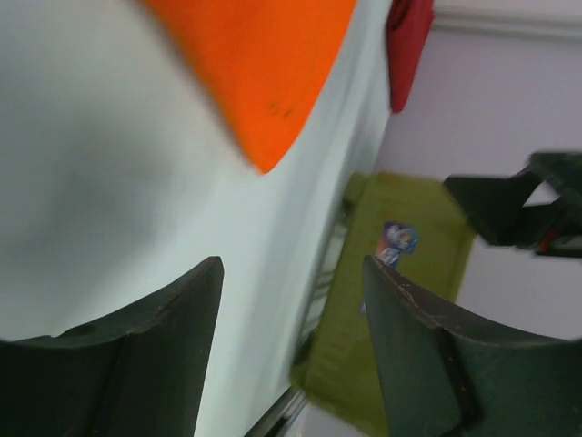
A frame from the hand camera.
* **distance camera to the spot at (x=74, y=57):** 3.9 inches
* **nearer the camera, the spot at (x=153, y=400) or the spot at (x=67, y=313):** the spot at (x=153, y=400)
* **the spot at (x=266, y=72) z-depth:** 6.9 inches
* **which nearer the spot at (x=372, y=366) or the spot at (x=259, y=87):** the spot at (x=259, y=87)
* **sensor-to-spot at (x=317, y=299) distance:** 19.6 inches
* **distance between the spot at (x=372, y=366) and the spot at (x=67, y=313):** 15.4 inches
